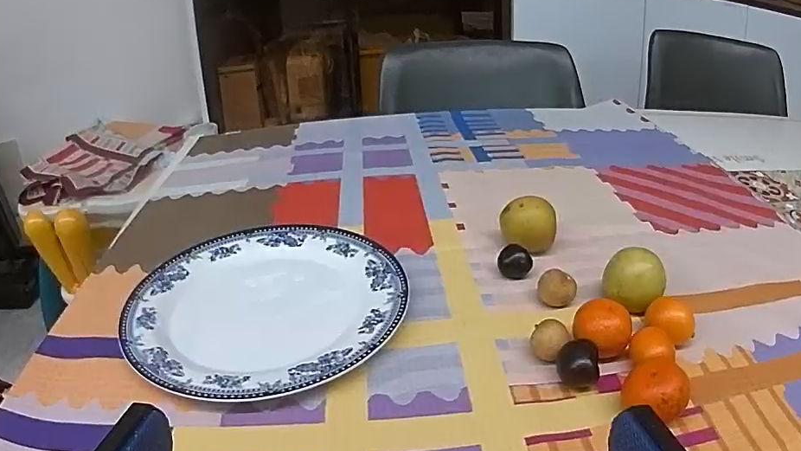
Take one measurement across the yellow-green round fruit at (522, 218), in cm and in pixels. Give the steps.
Physical size ≈ 4.8 cm
Edge pixels: (502, 210), (555, 233)
Apparent size = √((555 - 502)² + (233 - 210)²) = 58 px
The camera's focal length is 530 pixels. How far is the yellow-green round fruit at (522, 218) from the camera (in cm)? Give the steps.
Depth = focal length · physical size / apparent size = 530 · 4.8 / 58 = 43.9 cm
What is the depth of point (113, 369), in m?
0.334
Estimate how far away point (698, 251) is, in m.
0.433
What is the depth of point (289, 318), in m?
0.376
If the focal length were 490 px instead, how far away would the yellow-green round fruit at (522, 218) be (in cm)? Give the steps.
Depth = focal length · physical size / apparent size = 490 · 4.8 / 58 = 40.6 cm
